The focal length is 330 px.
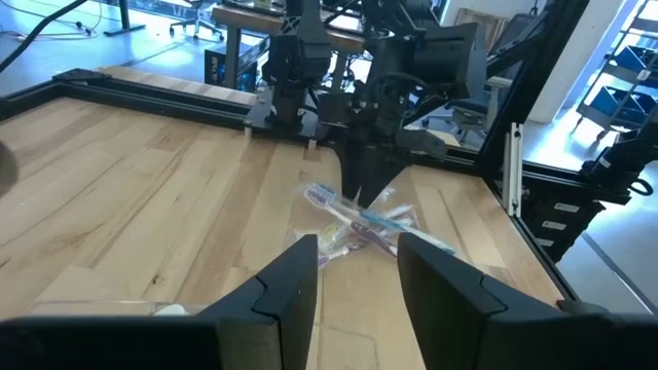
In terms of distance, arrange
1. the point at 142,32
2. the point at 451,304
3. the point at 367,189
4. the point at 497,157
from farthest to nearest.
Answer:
the point at 142,32, the point at 497,157, the point at 367,189, the point at 451,304

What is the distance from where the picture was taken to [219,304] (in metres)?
0.062

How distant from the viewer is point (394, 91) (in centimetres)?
36.2

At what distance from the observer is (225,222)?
36.6cm

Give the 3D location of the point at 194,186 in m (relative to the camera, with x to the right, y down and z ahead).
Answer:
(-0.167, -0.002, 0.408)

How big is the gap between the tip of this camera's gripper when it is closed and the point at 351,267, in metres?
0.245

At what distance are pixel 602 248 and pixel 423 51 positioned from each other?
7.837 ft

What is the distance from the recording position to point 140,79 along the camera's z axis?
63.6cm

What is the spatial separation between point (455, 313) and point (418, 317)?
0.021m

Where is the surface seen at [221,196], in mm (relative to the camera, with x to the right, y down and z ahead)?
(-132, 10, 401)

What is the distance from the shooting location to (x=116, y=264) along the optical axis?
0.956 ft

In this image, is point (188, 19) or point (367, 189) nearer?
point (367, 189)

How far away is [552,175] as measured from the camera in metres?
0.620

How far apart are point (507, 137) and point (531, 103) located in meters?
0.061

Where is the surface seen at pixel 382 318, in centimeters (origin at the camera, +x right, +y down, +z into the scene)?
(4.7, 11.8, 30.1)

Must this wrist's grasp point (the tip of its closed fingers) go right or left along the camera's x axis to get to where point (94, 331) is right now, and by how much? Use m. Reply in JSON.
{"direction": "left", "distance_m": 0.035}

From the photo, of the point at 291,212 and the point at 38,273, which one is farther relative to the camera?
the point at 291,212

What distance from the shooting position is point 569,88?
3739mm

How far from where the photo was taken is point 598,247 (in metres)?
2.055

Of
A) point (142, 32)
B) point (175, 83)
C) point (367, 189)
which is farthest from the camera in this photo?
point (142, 32)

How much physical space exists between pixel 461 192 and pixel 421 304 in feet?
1.587

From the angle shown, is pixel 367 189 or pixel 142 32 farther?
pixel 142 32

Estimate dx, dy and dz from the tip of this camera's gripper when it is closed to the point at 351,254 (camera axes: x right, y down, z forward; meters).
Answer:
(0.011, 0.053, 0.252)

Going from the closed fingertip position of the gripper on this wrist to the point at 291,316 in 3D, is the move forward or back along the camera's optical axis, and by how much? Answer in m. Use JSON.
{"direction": "back", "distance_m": 0.046}

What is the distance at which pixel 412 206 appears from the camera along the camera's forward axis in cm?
46.8

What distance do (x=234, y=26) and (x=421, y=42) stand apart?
157.0 centimetres

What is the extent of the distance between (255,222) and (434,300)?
1.041 ft
